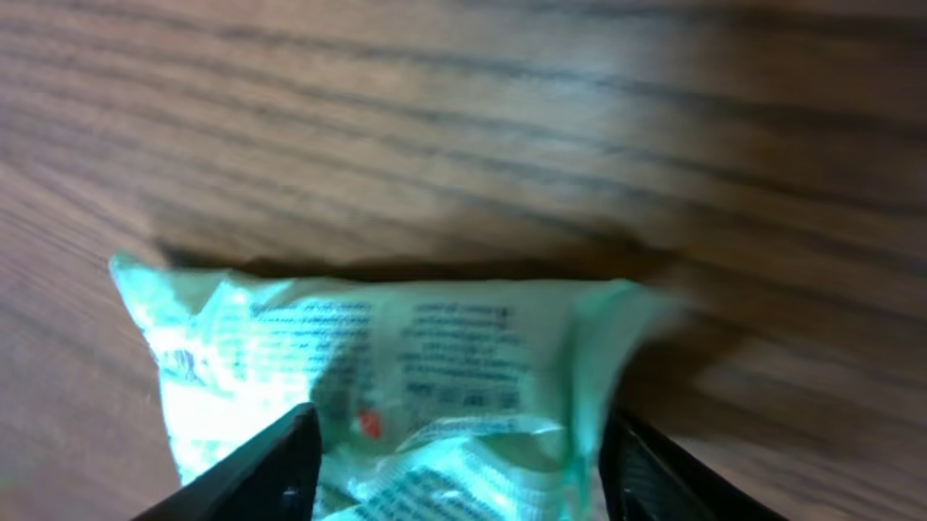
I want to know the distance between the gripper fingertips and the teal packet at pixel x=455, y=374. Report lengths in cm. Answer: 1.5 cm
